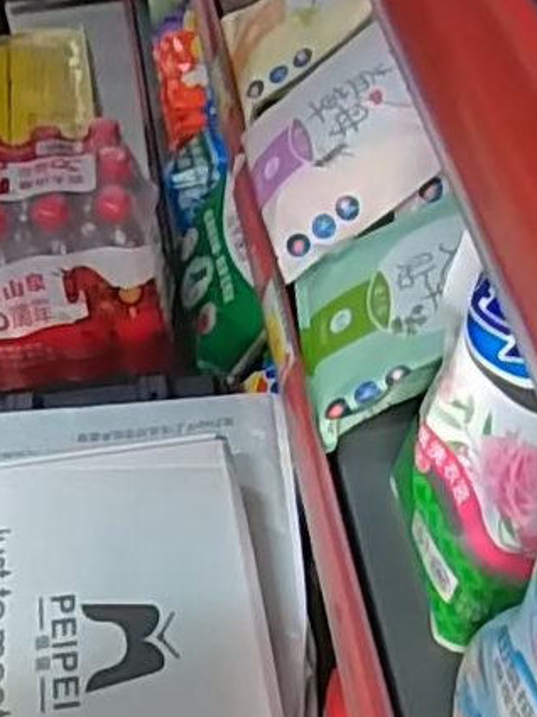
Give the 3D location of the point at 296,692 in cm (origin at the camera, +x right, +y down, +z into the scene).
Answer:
(2.2, 26.2, 74.0)

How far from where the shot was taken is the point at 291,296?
0.700 metres

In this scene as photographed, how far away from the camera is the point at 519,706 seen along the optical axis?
0.377 metres

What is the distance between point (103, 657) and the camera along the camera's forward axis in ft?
2.281

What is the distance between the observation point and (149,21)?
168.3 centimetres

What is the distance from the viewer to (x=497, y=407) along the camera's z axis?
0.447m

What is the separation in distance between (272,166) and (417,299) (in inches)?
7.36

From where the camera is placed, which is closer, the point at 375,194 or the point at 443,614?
the point at 443,614

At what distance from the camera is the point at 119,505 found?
0.790 meters

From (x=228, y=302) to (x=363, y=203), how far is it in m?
0.436

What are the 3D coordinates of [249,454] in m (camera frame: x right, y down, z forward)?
(-0.018, 0.089, 0.884)

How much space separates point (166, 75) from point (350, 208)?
0.797m

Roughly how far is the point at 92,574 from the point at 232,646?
0.423 ft

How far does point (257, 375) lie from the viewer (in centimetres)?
102.5

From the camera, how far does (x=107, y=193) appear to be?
0.946m

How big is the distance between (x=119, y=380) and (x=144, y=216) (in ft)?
0.563

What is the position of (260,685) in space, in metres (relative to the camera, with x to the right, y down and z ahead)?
(-0.005, 0.233, 0.671)

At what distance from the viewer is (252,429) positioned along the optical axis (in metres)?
0.906

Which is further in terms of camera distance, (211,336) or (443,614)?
(211,336)

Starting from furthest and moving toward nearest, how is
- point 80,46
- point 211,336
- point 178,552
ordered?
point 80,46 > point 211,336 > point 178,552

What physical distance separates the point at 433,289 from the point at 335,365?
7.6 centimetres

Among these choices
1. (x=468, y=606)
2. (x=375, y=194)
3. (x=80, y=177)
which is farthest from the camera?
(x=80, y=177)

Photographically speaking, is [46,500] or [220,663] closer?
[220,663]
